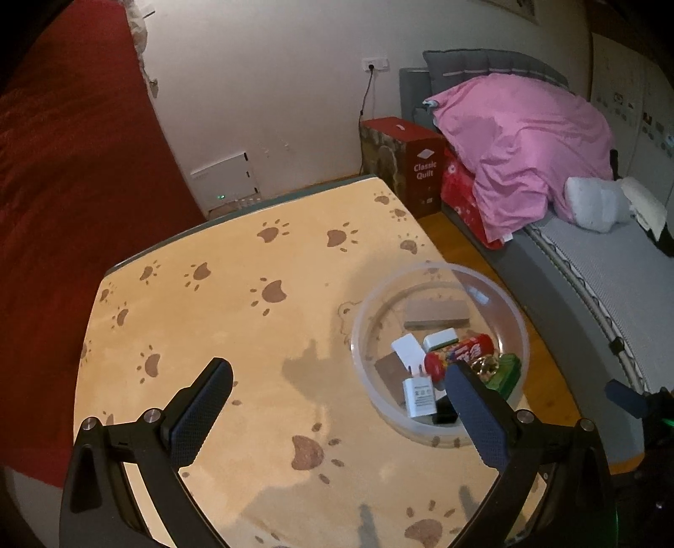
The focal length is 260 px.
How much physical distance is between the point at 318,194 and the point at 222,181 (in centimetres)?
134.2

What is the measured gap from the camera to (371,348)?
320 millimetres

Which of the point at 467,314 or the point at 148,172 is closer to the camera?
the point at 467,314

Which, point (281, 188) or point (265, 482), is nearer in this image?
point (265, 482)

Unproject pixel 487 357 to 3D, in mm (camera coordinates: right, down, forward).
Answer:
(173, 81, 257)

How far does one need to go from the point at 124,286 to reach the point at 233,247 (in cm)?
30.6

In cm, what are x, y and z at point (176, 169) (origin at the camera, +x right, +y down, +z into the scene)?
(-100.3, -73.3, 127.9)

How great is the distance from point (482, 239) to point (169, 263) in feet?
4.32

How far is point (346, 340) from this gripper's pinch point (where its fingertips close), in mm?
204

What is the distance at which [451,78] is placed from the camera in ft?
3.62

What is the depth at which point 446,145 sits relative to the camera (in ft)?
4.01

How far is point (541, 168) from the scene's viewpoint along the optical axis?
0.73 meters

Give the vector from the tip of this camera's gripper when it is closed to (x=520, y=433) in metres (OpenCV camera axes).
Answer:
(0.058, 0.011, -0.074)

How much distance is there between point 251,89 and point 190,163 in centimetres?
61.7

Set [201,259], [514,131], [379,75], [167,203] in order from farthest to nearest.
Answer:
[379,75]
[167,203]
[514,131]
[201,259]

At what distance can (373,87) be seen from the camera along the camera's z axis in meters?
1.31

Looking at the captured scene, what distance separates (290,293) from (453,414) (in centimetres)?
27.7

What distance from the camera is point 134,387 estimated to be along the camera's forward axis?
1.018 feet

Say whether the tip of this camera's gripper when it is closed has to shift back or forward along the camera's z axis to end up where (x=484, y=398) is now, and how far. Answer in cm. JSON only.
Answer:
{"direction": "back", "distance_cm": 5.5}

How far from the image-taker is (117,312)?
1.355 ft

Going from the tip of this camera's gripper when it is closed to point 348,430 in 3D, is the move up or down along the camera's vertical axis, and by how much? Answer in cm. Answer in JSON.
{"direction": "down", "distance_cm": 12.8}

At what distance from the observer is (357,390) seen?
0.952 feet

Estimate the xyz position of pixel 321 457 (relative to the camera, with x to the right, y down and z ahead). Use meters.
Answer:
(-0.018, 0.191, 0.247)

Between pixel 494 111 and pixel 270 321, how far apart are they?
132.5 cm

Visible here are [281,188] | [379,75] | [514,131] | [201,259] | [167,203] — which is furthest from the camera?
[281,188]

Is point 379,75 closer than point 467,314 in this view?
No

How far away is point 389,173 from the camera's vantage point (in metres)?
1.39
